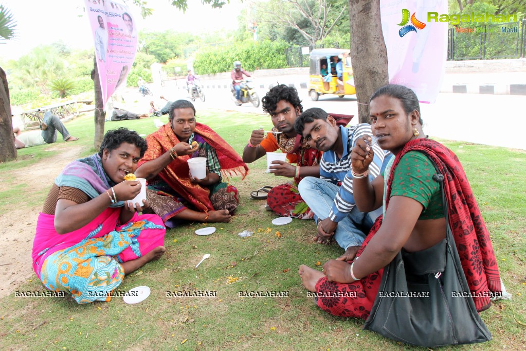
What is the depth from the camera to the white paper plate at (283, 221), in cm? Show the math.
Edge pixels: (271, 221), (292, 221)
True size parallel to the image plane ~ 18.8 cm
Size in pixels = 292 - 271 = 21 px
Focal length ~ 380 px
Depth = focal length * true size / size in pixels = 380 * 18.8 / 21 = 340.2 cm
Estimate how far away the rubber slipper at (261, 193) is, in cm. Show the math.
Edge pixels: (251, 196), (273, 187)
True size parallel to the image plane ~ 27.4 cm
Size in pixels = sqrt((273 - 251)**2 + (196 - 187)**2) = 24 px
Depth = focal length * true size / size in pixels = 380 * 27.4 / 24 = 433.8 cm
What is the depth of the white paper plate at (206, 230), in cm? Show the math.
Edge pixels: (194, 232), (216, 229)
True size parallel to the image plane ~ 19.7 cm
Size in pixels = sqrt((216 - 194)**2 + (232 - 229)**2) = 22 px
Depth = focal length * true size / size in pixels = 380 * 19.7 / 22 = 340.3 cm
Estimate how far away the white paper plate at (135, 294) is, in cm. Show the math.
Edge pixels: (123, 300), (150, 289)
True size parallel to the image plane ~ 19.1 cm
Size in pixels = sqrt((150 - 123)**2 + (300 - 289)**2) = 29 px
Depth = focal length * true size / size in pixels = 380 * 19.1 / 29 = 250.3 cm
